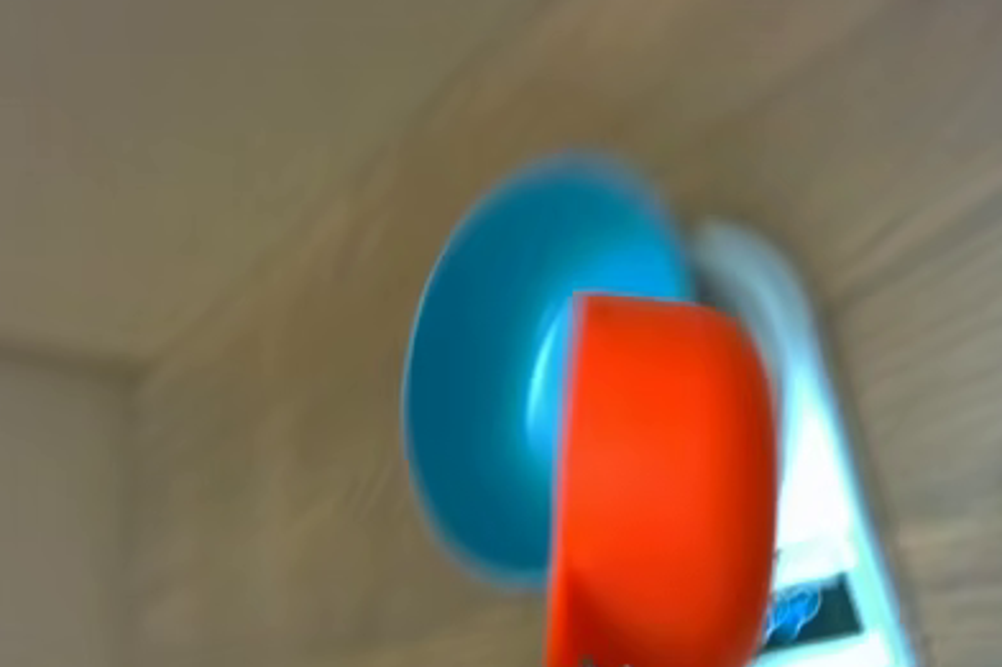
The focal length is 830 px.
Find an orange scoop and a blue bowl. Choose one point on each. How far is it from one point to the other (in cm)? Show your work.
Orange scoop: pixel (665, 471), depth ≈ 9.7 cm
Blue bowl: pixel (568, 233), depth ≈ 36.4 cm
Offset in the image plane ≈ 9.0 cm
Depth offset = 36.4 - 9.7 = 26.7 cm
Total distance = √(offset in the image plane² + depth offset²) = √(9.0² + 26.7²) = 28.2 cm
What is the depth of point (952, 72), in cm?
32.4
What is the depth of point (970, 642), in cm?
29.7
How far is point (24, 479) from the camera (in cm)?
85.3
